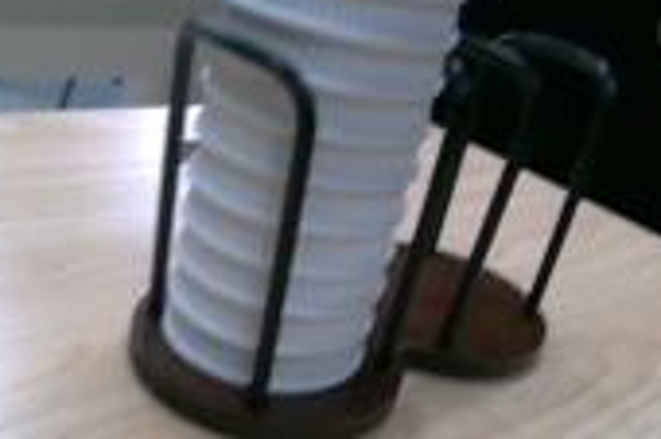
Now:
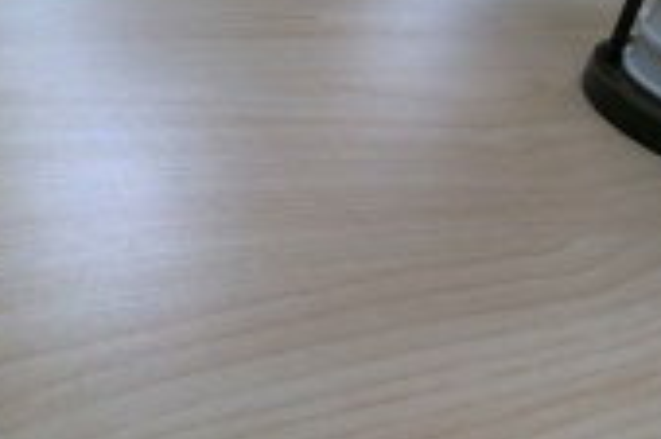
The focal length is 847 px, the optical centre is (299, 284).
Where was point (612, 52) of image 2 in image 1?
[153, 308]
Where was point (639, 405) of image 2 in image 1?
out of view
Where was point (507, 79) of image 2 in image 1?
[41, 352]
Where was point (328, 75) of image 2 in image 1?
out of view
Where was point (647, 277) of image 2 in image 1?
out of view
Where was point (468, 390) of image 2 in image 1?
out of view
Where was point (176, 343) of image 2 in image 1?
out of view
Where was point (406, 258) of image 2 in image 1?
out of view
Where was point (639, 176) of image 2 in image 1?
out of view
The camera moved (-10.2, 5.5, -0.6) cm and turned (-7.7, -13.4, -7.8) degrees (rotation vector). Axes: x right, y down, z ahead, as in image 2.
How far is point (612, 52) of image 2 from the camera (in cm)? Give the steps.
In image 1: (153, 308)
Lens distortion: small
Without the rotation = (153, 308) rotated by (7.7, 13.4, 7.8) degrees = (358, 188)
Disparity in x = 358 − 612 = -254 px
Pixels from centre = 358 − 299 = 59 px
Depth = (focal length × move right − pixels from centre × move ahead) ÷ disparity = (847 × (-10.2) − 59 × (-0.6)) ÷ (-254) = (-8639.4 − (-35.4)) ÷ (-254) = -8604 ÷ (-254) = 33.9 cm
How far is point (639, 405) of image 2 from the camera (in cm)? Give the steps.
In image 1: out of view, so can't triangulate
Depth ≈ 19.3 cm
